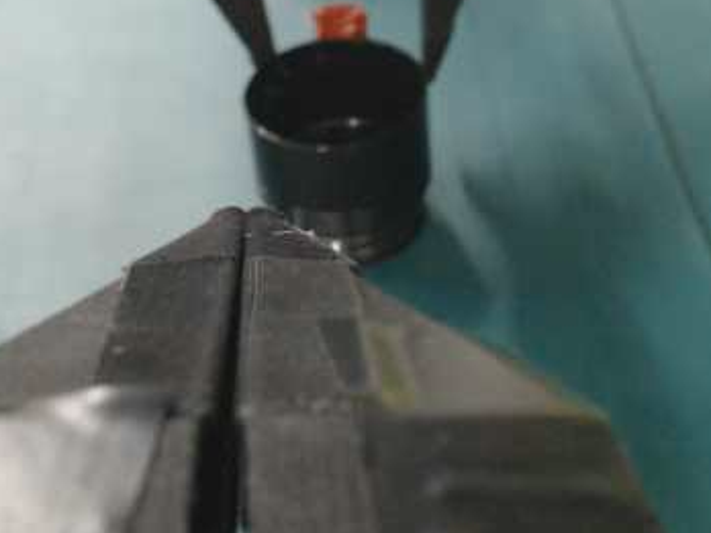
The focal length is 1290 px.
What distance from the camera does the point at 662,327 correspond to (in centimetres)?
48.3

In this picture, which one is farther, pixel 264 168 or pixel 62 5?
pixel 62 5

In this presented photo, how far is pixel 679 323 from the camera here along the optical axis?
1.584 feet

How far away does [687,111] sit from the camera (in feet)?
1.907

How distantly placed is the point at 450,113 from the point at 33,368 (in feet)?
1.731

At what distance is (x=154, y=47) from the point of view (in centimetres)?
65.9

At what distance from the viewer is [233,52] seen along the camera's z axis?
64.9cm

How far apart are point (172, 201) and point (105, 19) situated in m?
0.169

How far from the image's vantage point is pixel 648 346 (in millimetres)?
476

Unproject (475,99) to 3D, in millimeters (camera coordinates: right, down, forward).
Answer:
(56, -78, 601)

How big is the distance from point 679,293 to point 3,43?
384 mm

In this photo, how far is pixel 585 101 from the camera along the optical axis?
1.948 ft

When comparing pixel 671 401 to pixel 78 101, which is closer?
pixel 671 401

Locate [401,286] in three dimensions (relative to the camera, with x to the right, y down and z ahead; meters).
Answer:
(0.018, 0.008, 0.511)

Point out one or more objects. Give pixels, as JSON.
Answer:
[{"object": "holder", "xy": [338, 146]}]

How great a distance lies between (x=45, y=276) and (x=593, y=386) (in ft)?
0.754

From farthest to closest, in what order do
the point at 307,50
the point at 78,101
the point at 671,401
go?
the point at 78,101 > the point at 307,50 > the point at 671,401

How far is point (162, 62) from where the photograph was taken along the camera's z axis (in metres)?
0.648
